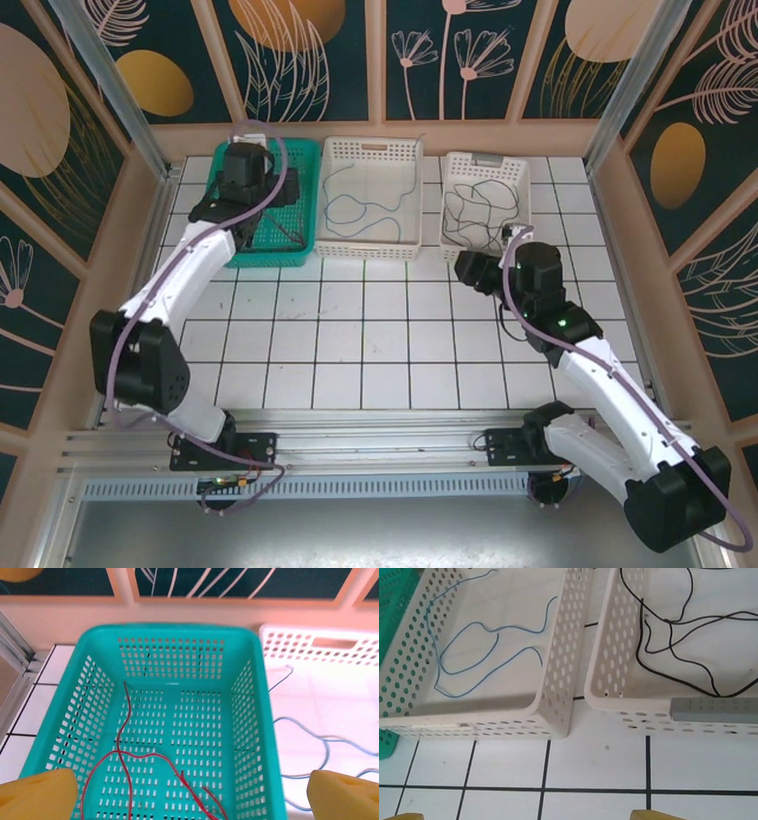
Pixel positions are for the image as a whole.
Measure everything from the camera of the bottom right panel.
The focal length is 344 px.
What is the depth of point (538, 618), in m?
0.460
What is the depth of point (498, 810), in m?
0.351
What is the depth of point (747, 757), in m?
0.262
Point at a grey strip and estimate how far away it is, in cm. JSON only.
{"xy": [736, 710], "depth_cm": 20.7}
